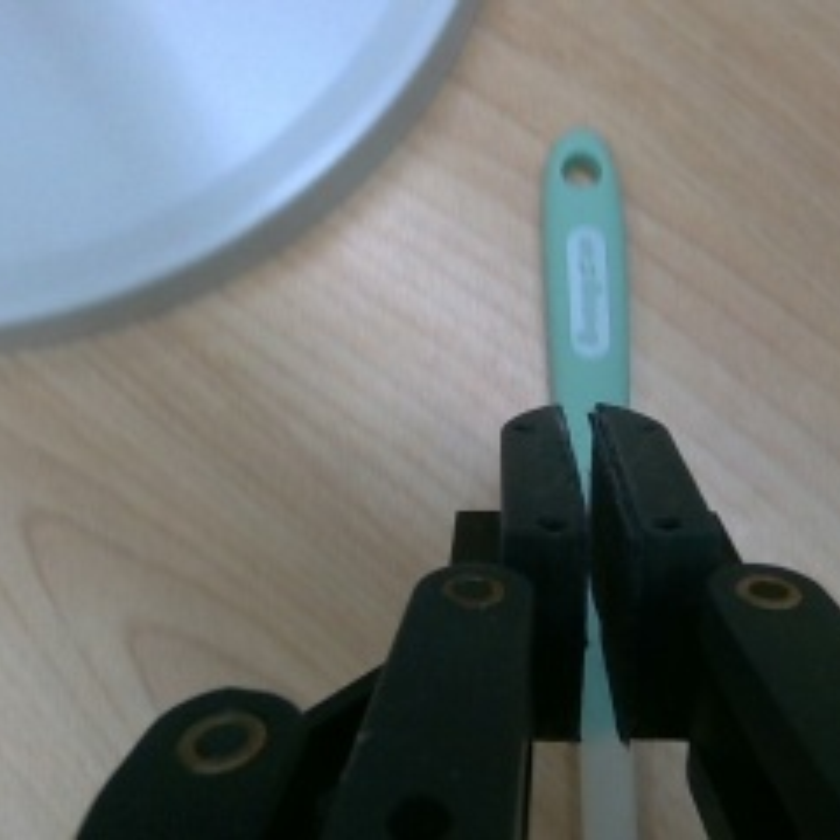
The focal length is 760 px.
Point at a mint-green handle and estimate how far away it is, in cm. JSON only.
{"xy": [582, 232], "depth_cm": 14.4}
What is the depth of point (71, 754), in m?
0.136
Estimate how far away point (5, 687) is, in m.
0.137
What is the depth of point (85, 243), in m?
0.138
